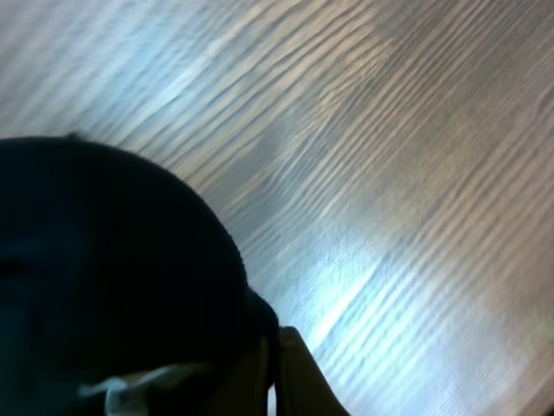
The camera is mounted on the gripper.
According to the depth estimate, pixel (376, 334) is 25.2 cm from the camera.
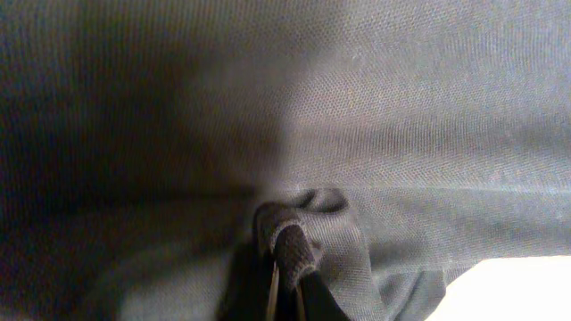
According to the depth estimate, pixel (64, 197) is 8.3 cm from the camera.
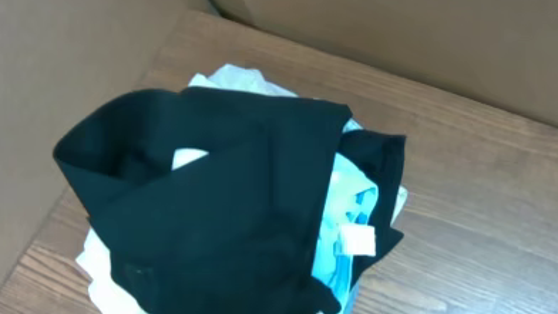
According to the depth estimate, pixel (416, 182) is 53.5 cm from the camera.
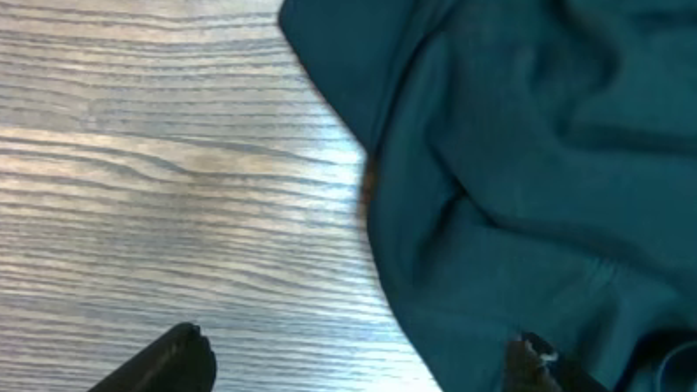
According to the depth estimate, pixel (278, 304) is 25.1 cm from the camera.
